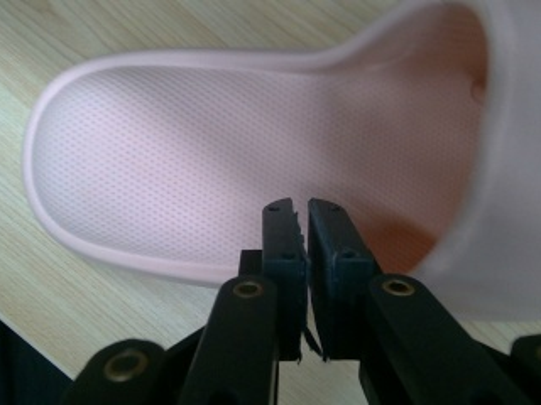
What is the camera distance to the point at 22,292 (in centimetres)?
16.0

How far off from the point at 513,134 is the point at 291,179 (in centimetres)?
6.9

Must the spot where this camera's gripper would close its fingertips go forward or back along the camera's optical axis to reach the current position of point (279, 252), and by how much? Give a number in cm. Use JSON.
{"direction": "back", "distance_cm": 3.5}

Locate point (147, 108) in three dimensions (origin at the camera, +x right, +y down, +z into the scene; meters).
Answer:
(-0.042, -0.032, 0.127)

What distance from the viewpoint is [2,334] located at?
21.6 centimetres

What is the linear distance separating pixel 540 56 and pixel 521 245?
0.134ft

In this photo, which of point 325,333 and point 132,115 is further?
point 132,115

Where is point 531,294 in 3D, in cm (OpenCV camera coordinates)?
(5.8, 2.0, 8.1)

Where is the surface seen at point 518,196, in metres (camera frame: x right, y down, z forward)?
(0.051, -0.001, 0.076)

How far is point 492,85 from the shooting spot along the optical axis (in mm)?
71

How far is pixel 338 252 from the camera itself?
0.075 meters

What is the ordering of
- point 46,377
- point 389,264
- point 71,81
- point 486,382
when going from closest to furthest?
point 486,382 → point 389,264 → point 71,81 → point 46,377

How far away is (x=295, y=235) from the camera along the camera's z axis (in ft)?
0.275

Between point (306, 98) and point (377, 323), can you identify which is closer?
point (377, 323)

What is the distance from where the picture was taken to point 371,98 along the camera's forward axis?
0.401 ft

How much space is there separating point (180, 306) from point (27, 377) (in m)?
0.140

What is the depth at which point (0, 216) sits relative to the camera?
16.0 cm

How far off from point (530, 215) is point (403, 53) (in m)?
0.060

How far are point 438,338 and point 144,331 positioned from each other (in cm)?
13.5

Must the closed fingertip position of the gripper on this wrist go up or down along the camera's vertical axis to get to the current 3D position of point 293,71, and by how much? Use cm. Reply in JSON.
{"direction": "up", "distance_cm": 5.1}

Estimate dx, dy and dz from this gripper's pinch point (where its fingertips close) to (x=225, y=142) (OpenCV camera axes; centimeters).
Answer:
(-2.4, -2.7, 1.5)

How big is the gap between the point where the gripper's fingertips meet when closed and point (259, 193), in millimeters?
22

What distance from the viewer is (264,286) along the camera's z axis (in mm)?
70

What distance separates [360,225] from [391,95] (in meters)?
0.046

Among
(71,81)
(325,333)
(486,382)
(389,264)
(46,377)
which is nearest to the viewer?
(486,382)

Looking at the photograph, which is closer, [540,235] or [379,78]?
[540,235]

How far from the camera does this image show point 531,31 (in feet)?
0.235
